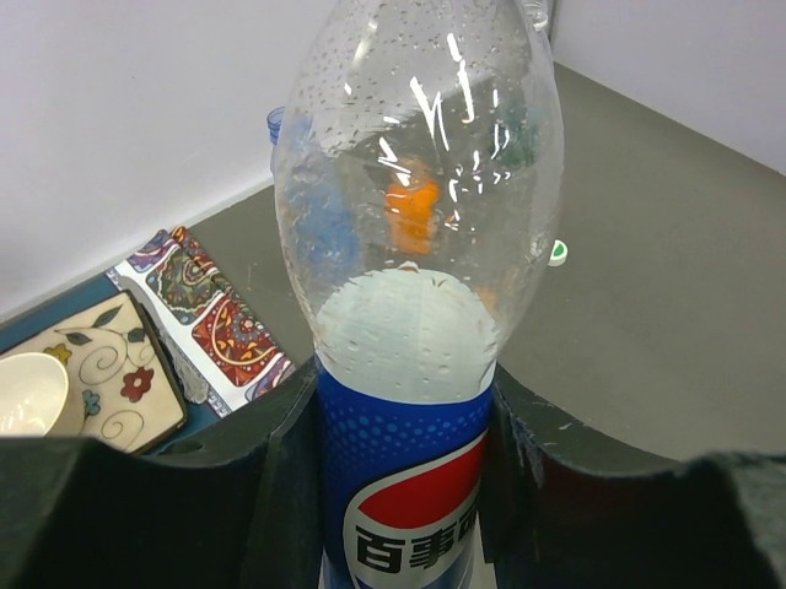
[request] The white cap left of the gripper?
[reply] No
